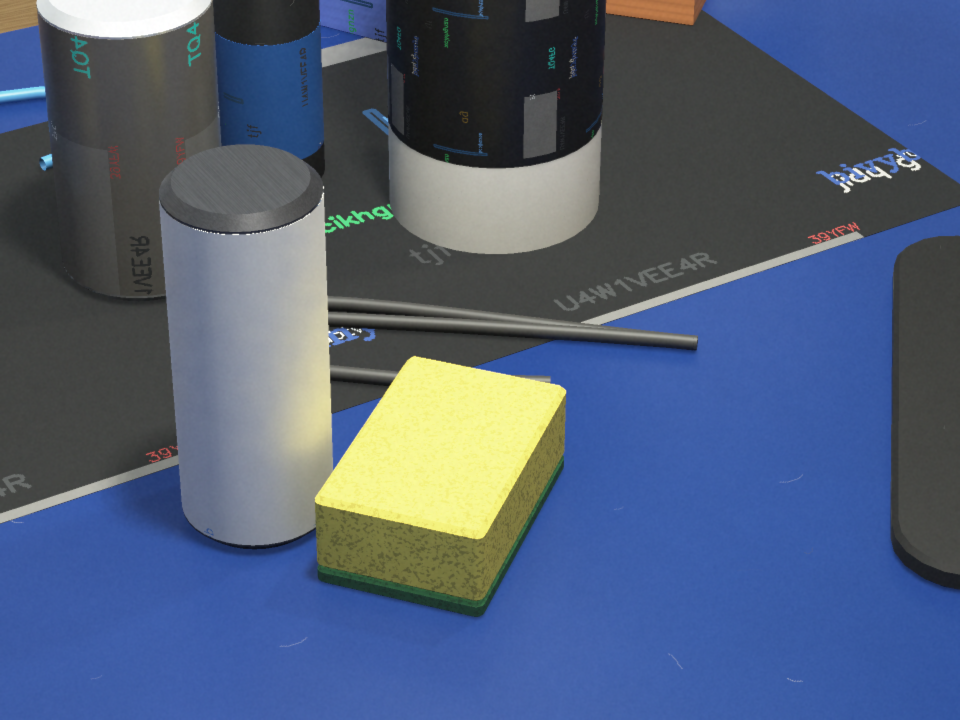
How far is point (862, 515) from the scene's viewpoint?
0.906 meters

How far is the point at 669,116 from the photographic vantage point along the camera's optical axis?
1.145 m

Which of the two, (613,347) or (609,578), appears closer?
(609,578)

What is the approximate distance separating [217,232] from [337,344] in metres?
0.185

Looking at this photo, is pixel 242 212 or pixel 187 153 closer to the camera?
pixel 242 212

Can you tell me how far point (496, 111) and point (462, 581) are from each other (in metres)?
0.234

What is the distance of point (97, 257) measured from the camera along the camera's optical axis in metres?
1.006

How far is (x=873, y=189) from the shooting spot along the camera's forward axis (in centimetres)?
109.3

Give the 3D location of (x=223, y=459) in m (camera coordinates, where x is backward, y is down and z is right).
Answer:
(-0.864, 0.033, -0.086)

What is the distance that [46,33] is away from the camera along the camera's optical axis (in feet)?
3.164

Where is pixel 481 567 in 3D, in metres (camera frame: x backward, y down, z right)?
(-0.847, 0.068, 0.000)

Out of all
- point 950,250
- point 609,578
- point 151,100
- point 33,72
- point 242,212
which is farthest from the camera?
point 33,72

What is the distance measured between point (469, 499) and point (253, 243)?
11.4 centimetres

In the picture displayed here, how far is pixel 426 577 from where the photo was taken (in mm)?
856

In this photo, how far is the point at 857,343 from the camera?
99.6 cm

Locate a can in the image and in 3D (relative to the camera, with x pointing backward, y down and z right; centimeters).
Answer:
(248, 342), at (-83.6, -0.6, -7.5)

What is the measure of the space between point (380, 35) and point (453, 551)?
417mm

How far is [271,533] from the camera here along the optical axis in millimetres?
881
